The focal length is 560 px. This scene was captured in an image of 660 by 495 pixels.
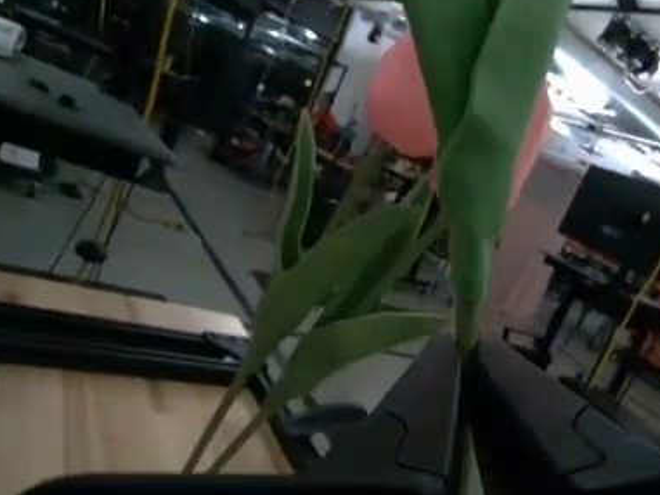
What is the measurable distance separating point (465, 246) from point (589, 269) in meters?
2.84

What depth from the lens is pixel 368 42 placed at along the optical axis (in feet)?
15.66

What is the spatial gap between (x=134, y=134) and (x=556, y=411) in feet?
3.03

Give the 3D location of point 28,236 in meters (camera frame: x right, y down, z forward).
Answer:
(-1.430, -0.050, 2.944)

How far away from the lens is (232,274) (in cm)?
344.3

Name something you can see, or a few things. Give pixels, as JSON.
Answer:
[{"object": "white tulip", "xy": [459, 322]}]

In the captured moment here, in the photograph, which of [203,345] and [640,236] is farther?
[640,236]

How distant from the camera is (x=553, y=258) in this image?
9.093ft

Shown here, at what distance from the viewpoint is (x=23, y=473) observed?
0.39 meters

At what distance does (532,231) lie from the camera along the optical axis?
4.61 meters

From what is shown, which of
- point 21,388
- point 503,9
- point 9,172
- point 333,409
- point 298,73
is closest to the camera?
point 503,9

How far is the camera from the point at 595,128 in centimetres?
437.0

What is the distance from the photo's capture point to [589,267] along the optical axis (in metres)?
2.65

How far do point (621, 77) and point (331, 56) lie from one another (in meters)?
2.39

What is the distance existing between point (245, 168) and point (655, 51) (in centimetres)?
348.5

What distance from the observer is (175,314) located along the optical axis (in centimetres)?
68.6

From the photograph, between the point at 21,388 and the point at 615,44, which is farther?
the point at 615,44

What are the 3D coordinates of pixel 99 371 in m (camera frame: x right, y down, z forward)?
(-0.201, 0.110, 0.530)
